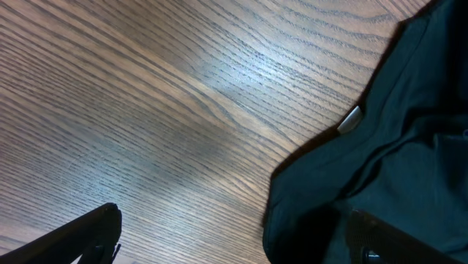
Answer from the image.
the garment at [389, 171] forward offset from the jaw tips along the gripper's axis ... 11.5 cm
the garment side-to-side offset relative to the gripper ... 14.7 cm right
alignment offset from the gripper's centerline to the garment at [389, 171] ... 14.7 cm right / 5.9 cm down
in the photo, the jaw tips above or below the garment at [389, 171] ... below
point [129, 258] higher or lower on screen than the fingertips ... lower
